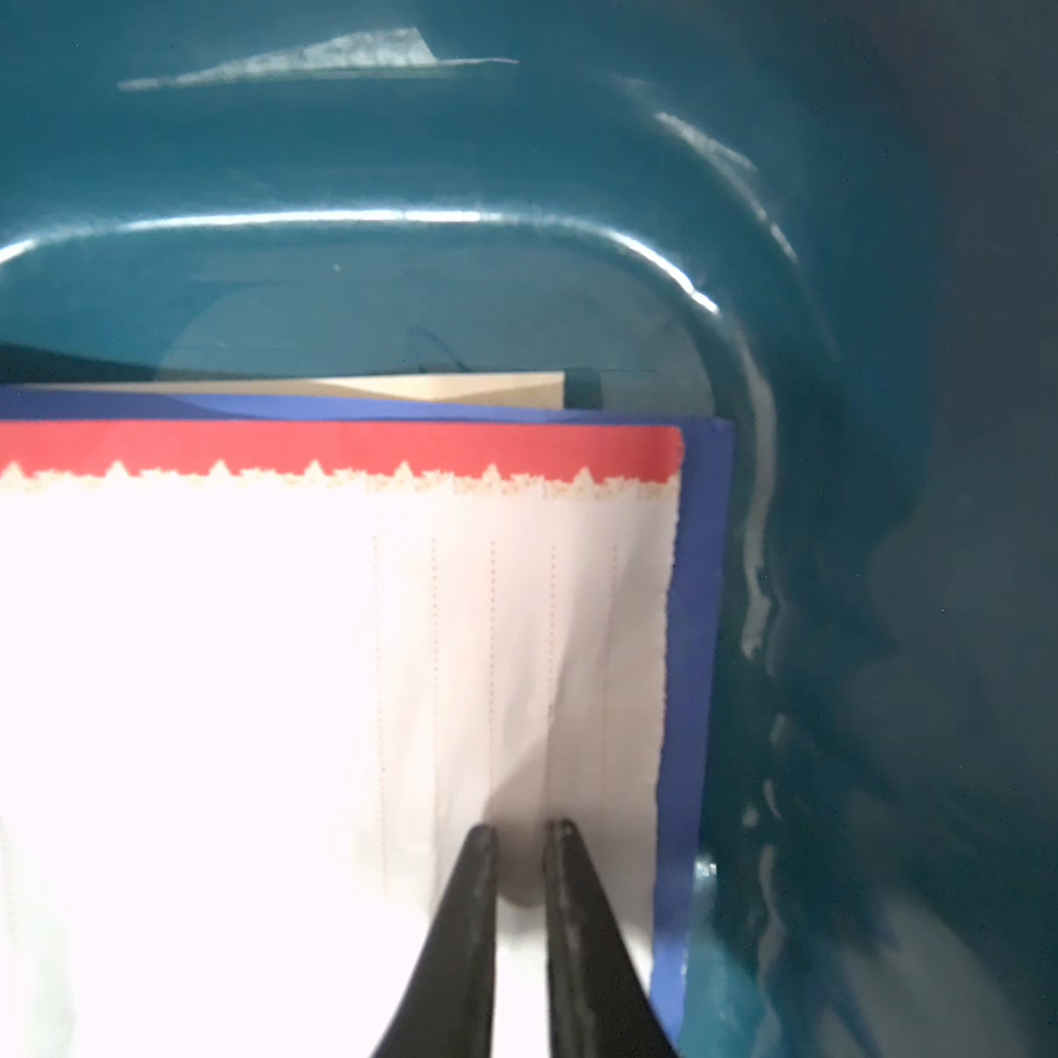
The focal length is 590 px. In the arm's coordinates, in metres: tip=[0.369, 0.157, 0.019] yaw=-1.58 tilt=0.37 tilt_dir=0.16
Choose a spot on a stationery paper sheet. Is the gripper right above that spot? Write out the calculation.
Stationery paper sheet: at (341, 626)
Spot straight below the gripper: (532, 845)
Error right in the picture ~ -0.029 m
Error up in the picture ~ 0.036 m
Picture right, in the arm's axes = (cos(yaw), sin(yaw)) = (cos(-1.58), sin(-1.58)) = (-0.009, -1.000)
Picture up, in the arm's axes = (-sin(yaw), cos(yaw)) = (1.000, -0.009)
Move = error right * picture right + error up * picture up = -0.029 * (-0.009, -1.000) + 0.036 * (1.000, -0.009) = (0.036, 0.029) m
Goal = tip + move = (0.369, 0.157) + (0.036, 0.029) = (0.405, 0.186) m
Distance to move = sqrt(0.036**2 + 0.029**2) = 0.046 m
Lined up (within 0.02 m)? 0.046 >= 0.02, so no
